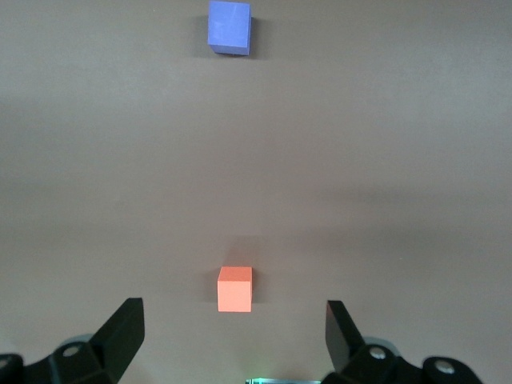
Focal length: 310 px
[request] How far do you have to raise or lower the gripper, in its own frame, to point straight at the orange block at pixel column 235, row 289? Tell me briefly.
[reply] Move 0.163 metres down.
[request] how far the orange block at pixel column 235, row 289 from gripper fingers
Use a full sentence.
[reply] The gap between the jaw tips and the orange block at pixel column 235, row 289 is about 0.422 metres.
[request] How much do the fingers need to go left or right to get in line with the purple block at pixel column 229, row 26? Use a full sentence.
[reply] The arm's lateral step to align the jaws with the purple block at pixel column 229, row 26 is 0.029 metres to the left.
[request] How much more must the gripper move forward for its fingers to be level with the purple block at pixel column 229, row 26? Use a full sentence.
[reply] Counting only the direction the gripper points, the purple block at pixel column 229, row 26 is ahead of the jaw tips by 0.325 metres.
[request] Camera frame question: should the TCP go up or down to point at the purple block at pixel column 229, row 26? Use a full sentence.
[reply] From the wrist cam's viewpoint, getting the tool on the purple block at pixel column 229, row 26 means going up.
